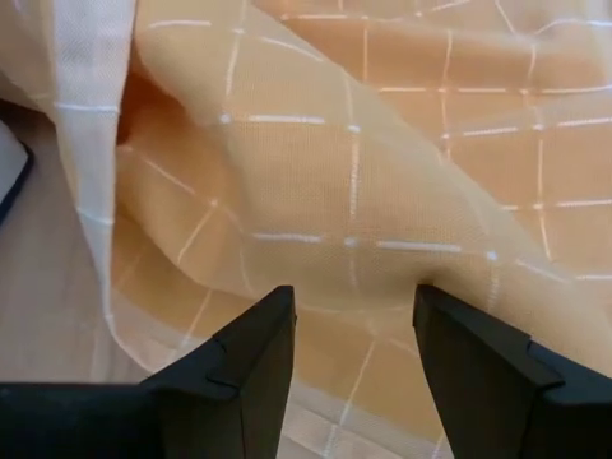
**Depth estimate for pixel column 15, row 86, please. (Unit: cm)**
approx. 17.3 centimeters

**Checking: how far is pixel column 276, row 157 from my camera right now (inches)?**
approx. 4.2 inches

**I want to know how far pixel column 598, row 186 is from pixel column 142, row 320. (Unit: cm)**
approx. 19.7 centimeters

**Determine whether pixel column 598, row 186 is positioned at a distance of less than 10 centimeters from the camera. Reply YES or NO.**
NO

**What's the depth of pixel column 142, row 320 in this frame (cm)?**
approx. 16.4 centimeters

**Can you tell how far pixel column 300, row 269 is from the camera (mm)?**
approx. 115 millimeters

